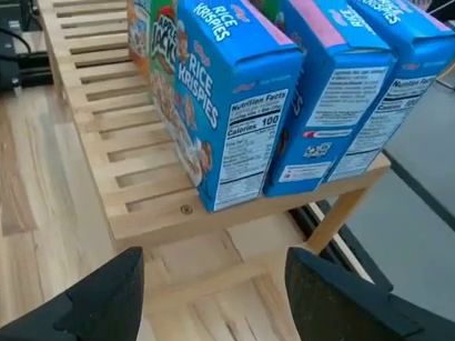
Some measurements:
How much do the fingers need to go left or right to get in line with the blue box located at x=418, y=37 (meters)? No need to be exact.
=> Right: 0.12 meters.
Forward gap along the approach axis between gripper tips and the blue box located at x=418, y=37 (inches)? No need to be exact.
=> 5 inches.
